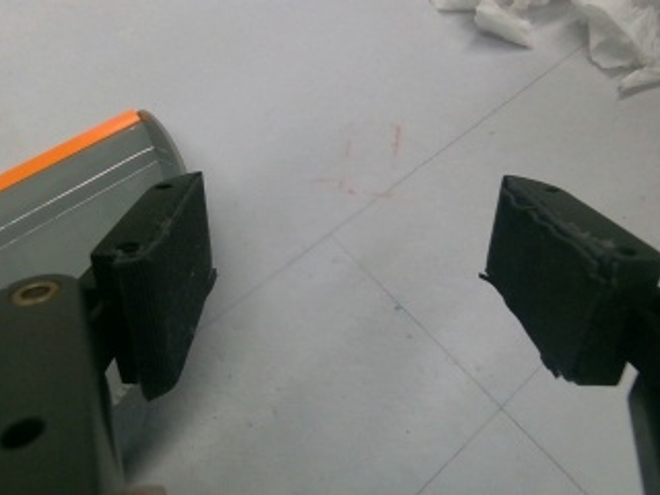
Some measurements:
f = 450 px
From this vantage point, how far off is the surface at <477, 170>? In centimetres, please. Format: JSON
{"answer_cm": 20.3}
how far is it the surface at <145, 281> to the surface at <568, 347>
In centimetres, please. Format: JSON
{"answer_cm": 7.8}
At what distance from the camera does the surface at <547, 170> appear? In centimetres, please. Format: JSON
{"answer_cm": 20.1}
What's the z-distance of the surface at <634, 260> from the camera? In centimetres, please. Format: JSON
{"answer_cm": 7.4}
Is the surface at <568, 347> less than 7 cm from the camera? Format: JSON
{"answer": false}
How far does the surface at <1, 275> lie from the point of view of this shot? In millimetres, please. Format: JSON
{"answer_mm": 183}
